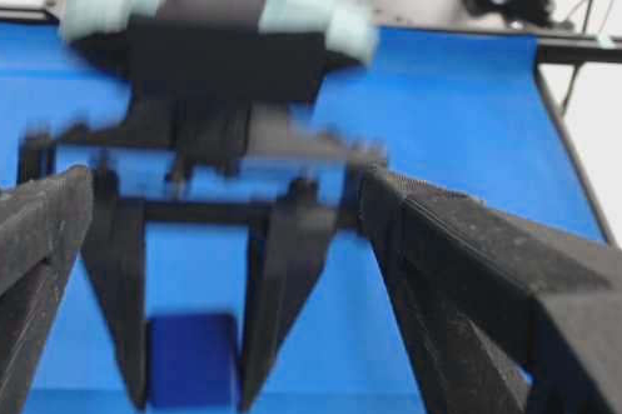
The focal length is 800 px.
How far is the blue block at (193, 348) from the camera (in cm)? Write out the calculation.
Actual size ≈ 3.3 cm
Opposite edges: (193, 313), (193, 409)
Size in pixels = 409 - 313 = 96 px
Depth = focal length × actual size / size in pixels = 800 × 3.3 / 96 = 27.5 cm
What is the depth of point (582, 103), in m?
0.64
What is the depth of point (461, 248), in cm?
11.2
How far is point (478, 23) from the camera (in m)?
0.71
